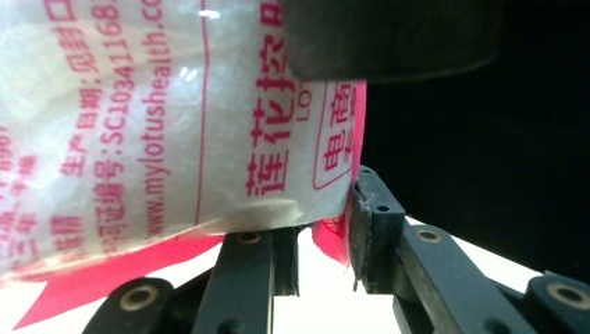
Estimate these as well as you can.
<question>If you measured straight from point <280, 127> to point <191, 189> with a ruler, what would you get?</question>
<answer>2.2 cm.</answer>
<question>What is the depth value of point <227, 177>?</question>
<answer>6.3 cm.</answer>
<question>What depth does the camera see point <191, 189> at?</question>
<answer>6.2 cm.</answer>
